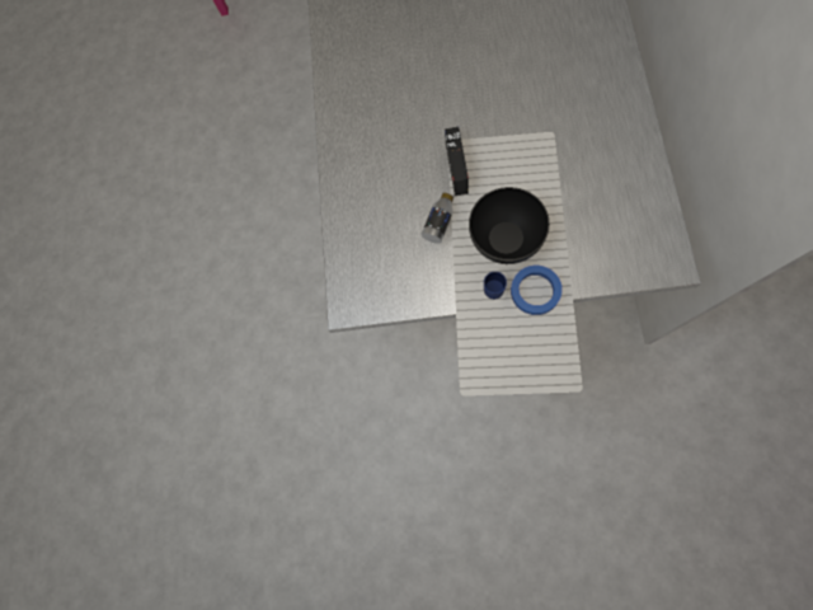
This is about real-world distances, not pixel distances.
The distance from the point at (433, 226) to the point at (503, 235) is 17 cm.
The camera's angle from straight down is 16 degrees.
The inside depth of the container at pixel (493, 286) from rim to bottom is 5 cm.
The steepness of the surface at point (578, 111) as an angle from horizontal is 0 degrees.
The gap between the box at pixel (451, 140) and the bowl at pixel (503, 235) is 6 cm.
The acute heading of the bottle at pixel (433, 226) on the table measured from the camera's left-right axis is 69 degrees.
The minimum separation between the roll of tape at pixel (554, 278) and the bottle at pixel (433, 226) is 18 cm.
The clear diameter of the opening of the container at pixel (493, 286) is 5 cm.
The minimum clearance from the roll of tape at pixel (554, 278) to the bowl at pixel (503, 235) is 2 cm.
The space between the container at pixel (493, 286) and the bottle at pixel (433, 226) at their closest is 14 cm.
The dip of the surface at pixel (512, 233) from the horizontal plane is 1 degree.
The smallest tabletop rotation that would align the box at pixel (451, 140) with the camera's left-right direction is 82 degrees.
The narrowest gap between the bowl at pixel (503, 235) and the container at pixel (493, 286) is 2 cm.
